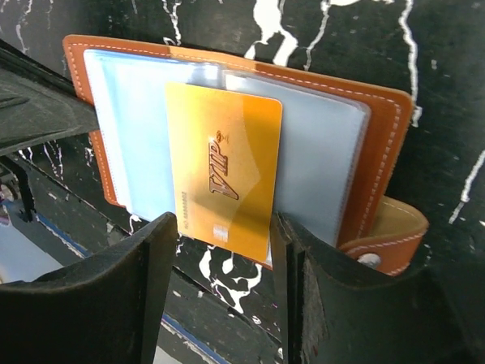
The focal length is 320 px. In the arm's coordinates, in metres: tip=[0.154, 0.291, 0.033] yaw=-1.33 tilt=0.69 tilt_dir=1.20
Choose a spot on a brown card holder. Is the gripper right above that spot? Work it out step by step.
Brown card holder: at (383, 227)
Where the gripper would land: (231, 210)
Offset right in the image ≈ 0.066 m
Offset up in the image ≈ 0.013 m (as if seen from straight overhead; perspective puts the point's pixel below the landing spot)
Image right, in the arm's axes = (cos(yaw), sin(yaw)) = (cos(-1.33), sin(-1.33)) = (0.238, -0.971)
Image up, in the arm's axes = (-sin(yaw), cos(yaw)) = (0.971, 0.238)
Move = offset right · image right + offset up · image up = 0.066 · (0.238, -0.971) + 0.013 · (0.971, 0.238) = (0.028, -0.061) m
Target = tip + move = (0.154, 0.291) + (0.028, -0.061) = (0.182, 0.230) m
Length of the move = √(0.028² + (-0.061)²) = 0.067 m
Lined up (within 0.02 m)? 0.067 ≥ 0.02, so no
